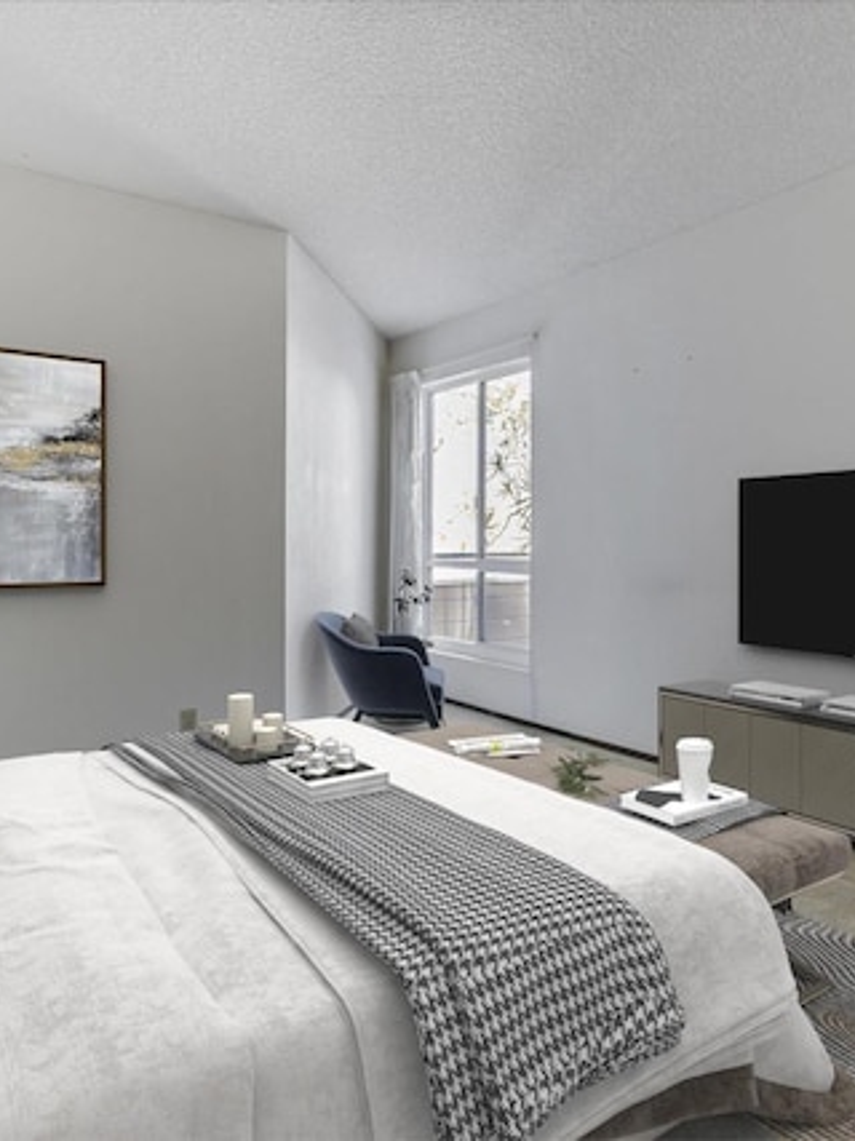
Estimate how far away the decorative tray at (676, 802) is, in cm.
216.2
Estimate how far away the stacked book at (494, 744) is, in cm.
281.1
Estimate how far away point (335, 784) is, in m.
1.983
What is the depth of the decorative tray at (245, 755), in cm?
232.0
